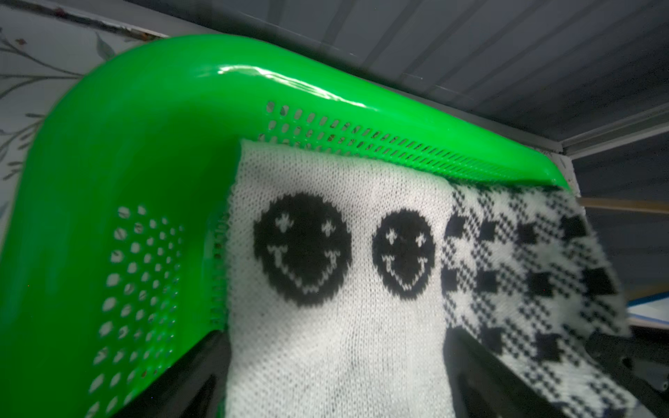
lateral/vertical alignment correction for the scarf at [344, 181]
1) 0.007 m right, 0.033 m down
2) 0.007 m right, 0.033 m up
2

What advance is still needed to bring the fingertips level with the scarf at [344, 181]?
1) 0.083 m
2) 0.142 m
1

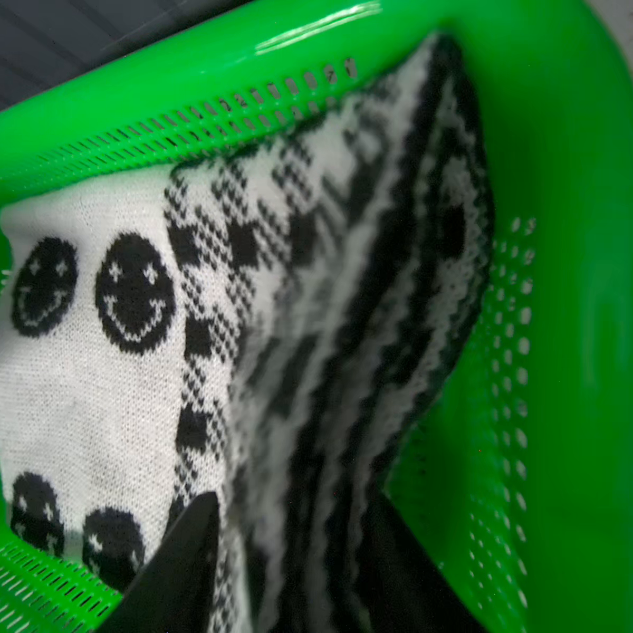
lateral/vertical alignment correction for the basket at [568, 218]
1) 0.060 m left, 0.070 m down
2) 0.060 m right, 0.070 m down
3) 0.060 m right, 0.070 m up
4) 0.060 m left, 0.070 m up
3

What advance is still needed to bring the fingertips level with the basket at [568, 218] in meters?
0.017 m.

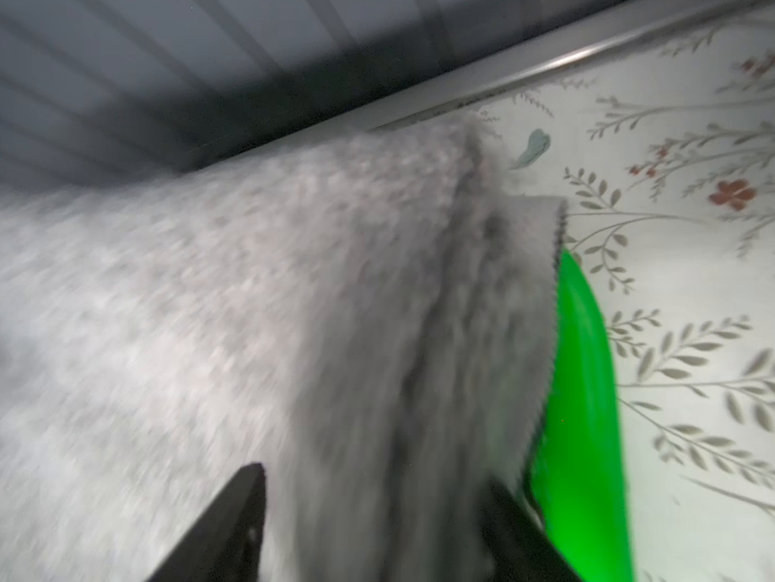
lateral/vertical alignment correction for the basket at [581, 407]
1) 0.057 m left, 0.012 m up
2) 0.057 m right, 0.012 m up
2

What advance is still needed to bring the fingertips level with the basket at [581, 407]?
1) 0.027 m
2) 0.013 m
3) 0.054 m
2

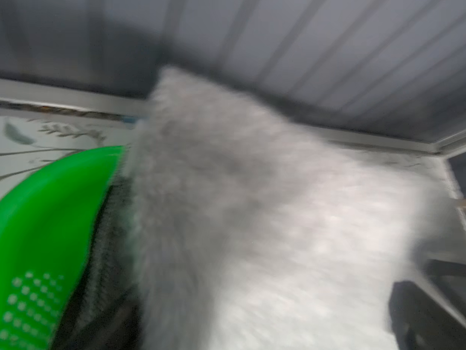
What advance is still needed to bring the fingertips level with the basket at [26, 230]?
1) 0.054 m
2) 0.076 m
3) 0.038 m
4) 0.108 m
3

